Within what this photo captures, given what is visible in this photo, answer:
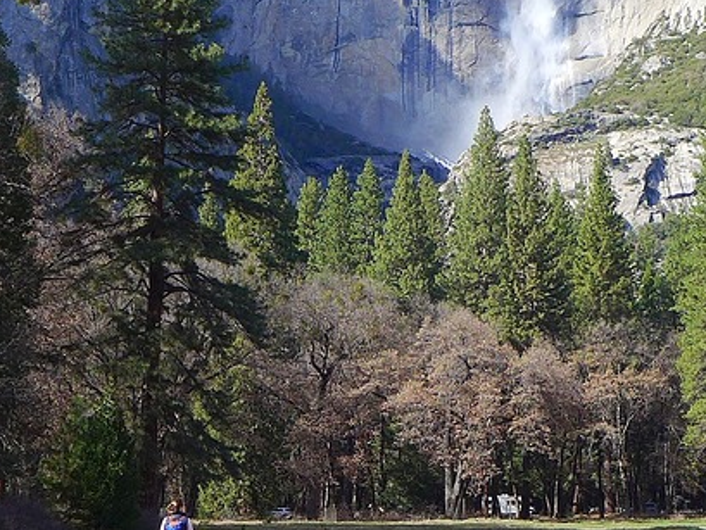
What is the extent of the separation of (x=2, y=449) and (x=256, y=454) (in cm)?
1920

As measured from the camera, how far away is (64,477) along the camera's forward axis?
28.3m

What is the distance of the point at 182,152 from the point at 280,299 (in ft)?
68.5

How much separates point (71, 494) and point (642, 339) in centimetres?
3989

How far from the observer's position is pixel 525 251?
204ft

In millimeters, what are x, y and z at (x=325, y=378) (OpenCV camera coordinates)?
(-1088, 5225, 54303)

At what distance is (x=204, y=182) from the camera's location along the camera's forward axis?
33.3m

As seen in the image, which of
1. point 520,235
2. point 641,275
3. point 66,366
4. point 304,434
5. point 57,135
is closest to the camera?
point 66,366

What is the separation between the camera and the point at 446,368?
168 ft

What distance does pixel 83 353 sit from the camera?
31145 mm

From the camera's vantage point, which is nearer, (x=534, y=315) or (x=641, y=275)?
(x=534, y=315)

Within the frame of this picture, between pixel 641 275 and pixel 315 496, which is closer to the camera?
pixel 315 496

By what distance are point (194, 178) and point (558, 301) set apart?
3410cm

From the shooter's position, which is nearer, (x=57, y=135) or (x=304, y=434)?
(x=57, y=135)

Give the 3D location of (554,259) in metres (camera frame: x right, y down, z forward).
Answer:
(11.38, -0.31, 63.56)

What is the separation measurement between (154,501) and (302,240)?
48.4 m

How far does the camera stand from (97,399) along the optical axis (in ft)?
106

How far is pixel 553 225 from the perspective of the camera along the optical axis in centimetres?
6921

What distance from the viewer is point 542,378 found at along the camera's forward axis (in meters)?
52.0

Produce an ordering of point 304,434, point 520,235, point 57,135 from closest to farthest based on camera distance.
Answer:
1. point 57,135
2. point 304,434
3. point 520,235

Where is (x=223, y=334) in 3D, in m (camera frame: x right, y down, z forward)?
(-3.42, 1.86, 32.48)

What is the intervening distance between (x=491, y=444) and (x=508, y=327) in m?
9.15

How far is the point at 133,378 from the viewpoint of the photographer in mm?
31011
